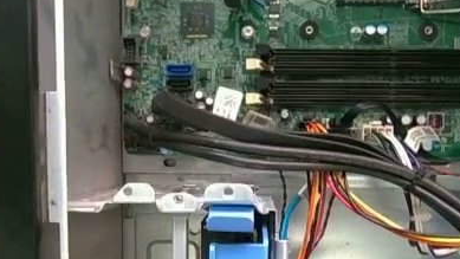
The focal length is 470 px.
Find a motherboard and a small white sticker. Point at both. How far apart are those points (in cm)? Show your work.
Motherboard: at (280, 19), depth ≈ 29.9 cm
Small white sticker: at (227, 102), depth ≈ 23.7 cm
Offset across the image ≈ 7.4 cm
Depth offset = 29.9 - 23.7 = 6.2 cm
Straight-line distance = √(offset across the image² + depth offset²) = √(7.4² + 6.2²) = 9.7 cm
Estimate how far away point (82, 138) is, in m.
0.245
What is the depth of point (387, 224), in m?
0.234
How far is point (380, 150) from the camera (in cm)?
24.9
